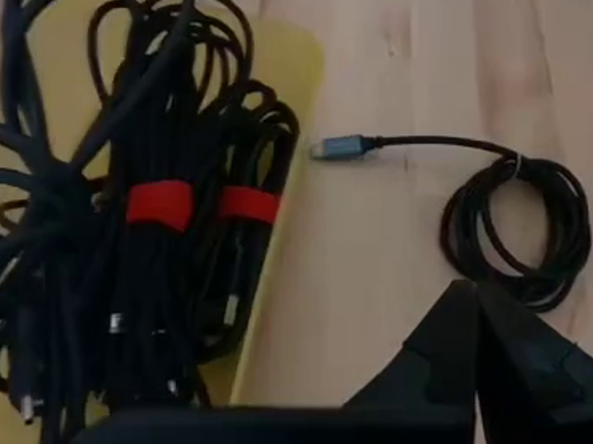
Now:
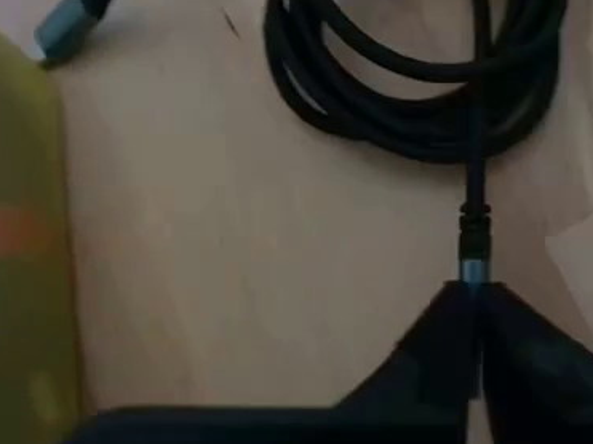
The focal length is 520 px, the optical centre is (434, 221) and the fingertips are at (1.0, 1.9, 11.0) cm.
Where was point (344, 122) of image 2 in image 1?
[473, 274]
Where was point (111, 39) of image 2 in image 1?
[359, 163]
